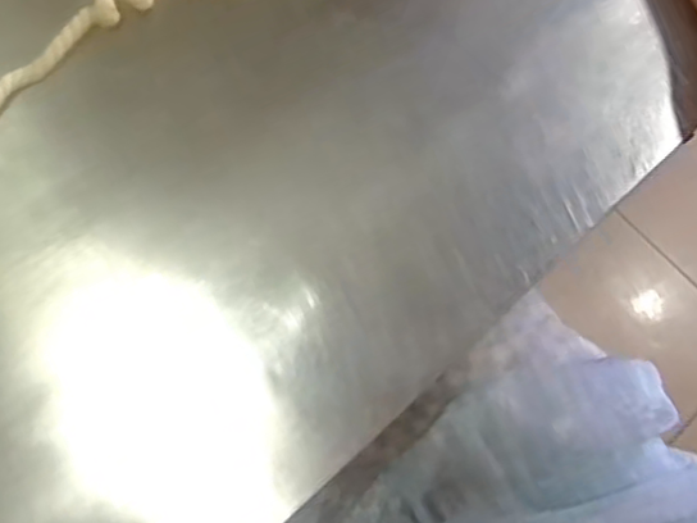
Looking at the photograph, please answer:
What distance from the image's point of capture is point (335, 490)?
584 mm

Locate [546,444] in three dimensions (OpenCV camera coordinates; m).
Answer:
(0.122, 0.113, 0.510)

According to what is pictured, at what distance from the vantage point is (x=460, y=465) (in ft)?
1.728

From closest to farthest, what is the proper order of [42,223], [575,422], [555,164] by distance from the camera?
[42,223], [555,164], [575,422]

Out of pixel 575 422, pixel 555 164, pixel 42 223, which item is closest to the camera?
pixel 42 223

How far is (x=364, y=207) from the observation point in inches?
17.18

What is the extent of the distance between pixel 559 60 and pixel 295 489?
28.4 centimetres

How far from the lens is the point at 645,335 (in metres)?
1.133

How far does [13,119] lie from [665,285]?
0.941 m

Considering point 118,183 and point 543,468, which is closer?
point 118,183

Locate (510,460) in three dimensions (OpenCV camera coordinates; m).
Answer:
(0.103, 0.126, 0.522)

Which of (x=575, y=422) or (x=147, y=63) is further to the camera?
(x=575, y=422)

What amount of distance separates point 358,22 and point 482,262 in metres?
0.159

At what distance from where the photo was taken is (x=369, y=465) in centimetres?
57.8

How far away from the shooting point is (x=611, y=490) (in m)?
0.524

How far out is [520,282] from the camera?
437 millimetres

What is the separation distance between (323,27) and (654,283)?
814mm

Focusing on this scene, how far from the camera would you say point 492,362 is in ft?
1.769

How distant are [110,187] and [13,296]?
7.6 cm

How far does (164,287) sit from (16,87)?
142 millimetres

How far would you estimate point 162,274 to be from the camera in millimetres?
414

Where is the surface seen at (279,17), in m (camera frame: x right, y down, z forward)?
(-0.041, -0.146, 0.454)

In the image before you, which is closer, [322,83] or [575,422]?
[322,83]
